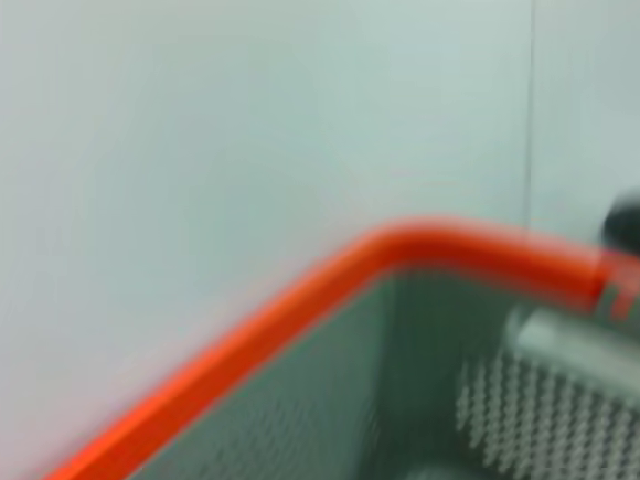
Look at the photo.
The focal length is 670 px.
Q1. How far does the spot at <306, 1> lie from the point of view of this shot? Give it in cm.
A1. approximately 30.0 centimeters

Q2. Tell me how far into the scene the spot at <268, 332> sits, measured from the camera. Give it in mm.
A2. approximately 339 millimeters

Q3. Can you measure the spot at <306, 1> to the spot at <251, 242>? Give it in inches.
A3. approximately 4.5 inches

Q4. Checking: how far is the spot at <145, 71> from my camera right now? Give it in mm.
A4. approximately 257 millimeters

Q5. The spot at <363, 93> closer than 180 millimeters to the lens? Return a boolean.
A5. false

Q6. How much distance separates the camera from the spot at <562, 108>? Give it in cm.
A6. approximately 51.0 centimeters

